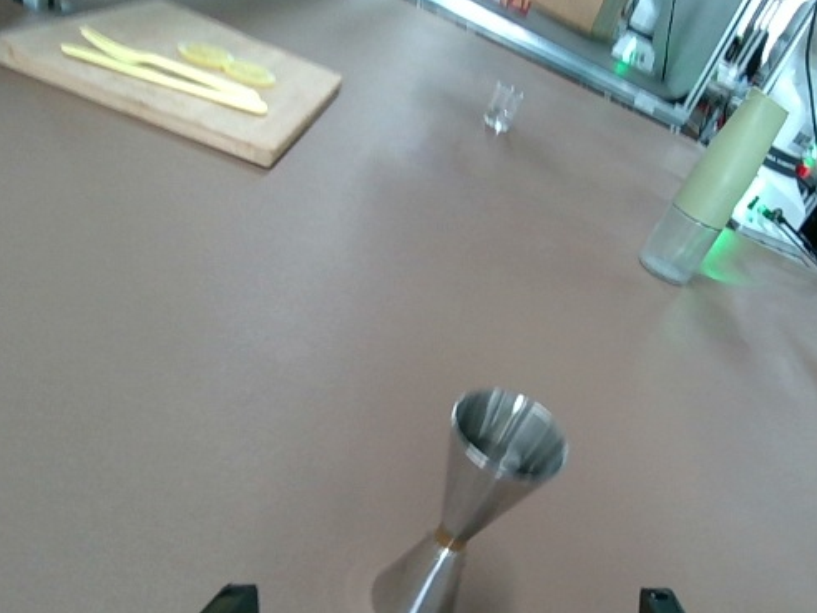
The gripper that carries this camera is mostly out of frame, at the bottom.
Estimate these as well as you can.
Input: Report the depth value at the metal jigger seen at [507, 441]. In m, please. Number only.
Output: 0.262
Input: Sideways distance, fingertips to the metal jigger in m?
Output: 0.016 to the right
